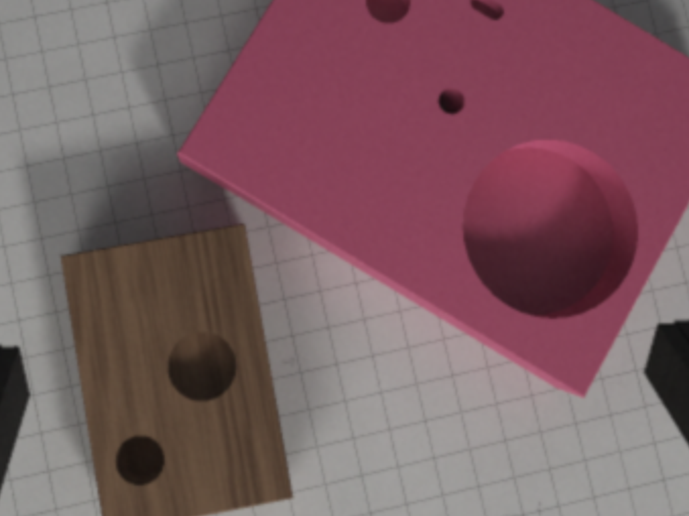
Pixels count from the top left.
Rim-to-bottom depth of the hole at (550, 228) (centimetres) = 1.4 cm
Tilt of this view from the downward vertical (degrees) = 8°
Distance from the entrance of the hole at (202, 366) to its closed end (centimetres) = 0.7 cm
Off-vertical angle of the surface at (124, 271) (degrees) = 90°
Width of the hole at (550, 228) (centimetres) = 4.9 cm
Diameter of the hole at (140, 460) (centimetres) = 1.3 cm
